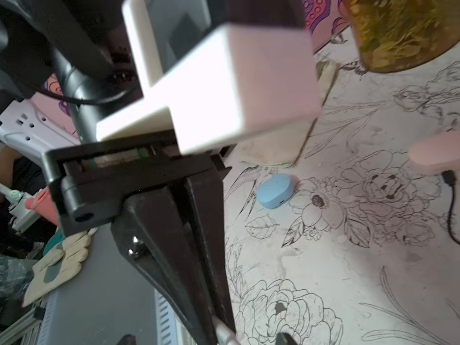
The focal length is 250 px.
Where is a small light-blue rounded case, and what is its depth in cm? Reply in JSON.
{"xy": [275, 190], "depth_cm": 39.5}
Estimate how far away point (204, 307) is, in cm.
11.6
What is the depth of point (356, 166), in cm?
36.3
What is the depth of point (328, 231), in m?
0.337
